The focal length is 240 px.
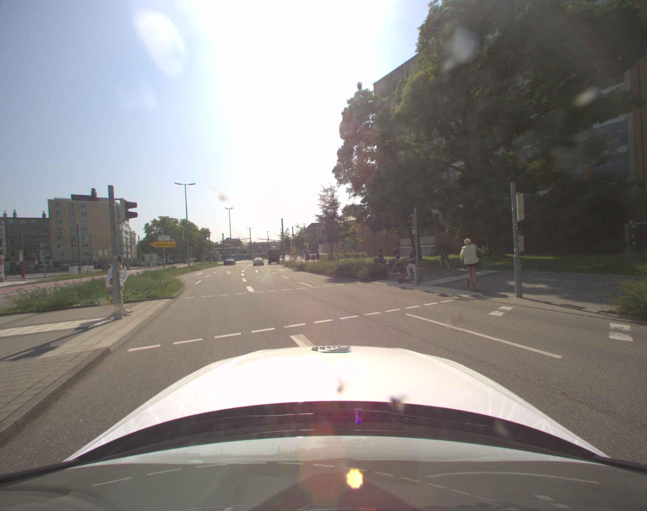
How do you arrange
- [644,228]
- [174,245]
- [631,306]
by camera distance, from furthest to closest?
[644,228] → [174,245] → [631,306]

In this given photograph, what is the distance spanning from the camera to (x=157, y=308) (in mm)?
7900

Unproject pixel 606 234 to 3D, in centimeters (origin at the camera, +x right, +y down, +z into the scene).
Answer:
(1962, -137, 1704)

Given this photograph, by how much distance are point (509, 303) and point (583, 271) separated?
693 cm

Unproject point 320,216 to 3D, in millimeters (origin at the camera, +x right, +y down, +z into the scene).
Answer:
(-517, -2674, 17645)

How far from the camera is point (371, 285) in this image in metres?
12.0

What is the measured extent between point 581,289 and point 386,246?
102 feet

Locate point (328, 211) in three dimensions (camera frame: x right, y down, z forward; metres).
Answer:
(0.01, -3.19, 18.58)

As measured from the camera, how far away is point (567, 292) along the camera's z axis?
7450 millimetres

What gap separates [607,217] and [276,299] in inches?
898

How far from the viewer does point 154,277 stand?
59.4 ft

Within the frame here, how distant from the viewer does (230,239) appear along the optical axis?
56.3 m

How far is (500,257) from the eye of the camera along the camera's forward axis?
1828 cm

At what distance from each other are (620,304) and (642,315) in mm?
415

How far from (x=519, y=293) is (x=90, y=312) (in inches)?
527

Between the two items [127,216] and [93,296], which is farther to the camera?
[93,296]

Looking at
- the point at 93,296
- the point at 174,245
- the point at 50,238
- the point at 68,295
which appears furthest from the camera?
the point at 50,238

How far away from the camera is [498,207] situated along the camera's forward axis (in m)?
14.4

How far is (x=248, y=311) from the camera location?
7.12m

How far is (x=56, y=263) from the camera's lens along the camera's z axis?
258 ft

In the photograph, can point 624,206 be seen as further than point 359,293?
Yes

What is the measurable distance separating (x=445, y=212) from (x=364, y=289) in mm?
9807
